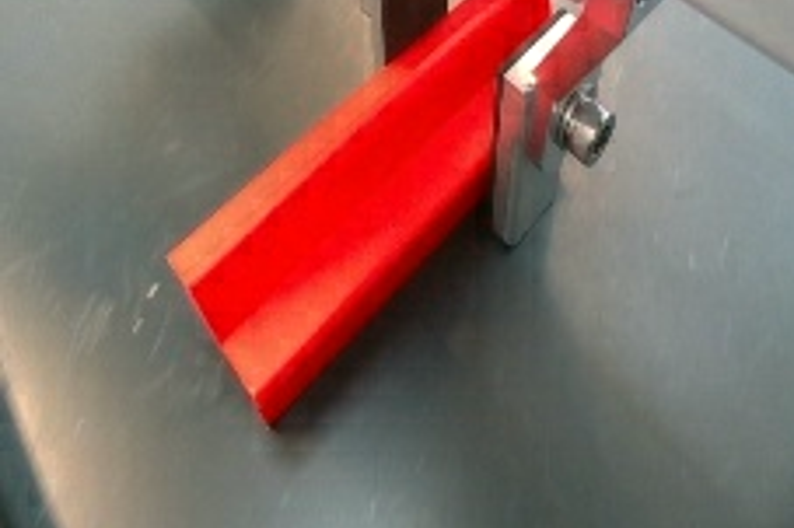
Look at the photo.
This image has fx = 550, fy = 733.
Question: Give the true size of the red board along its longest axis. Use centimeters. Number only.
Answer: 11.0

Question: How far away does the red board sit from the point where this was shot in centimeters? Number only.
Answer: 12.8

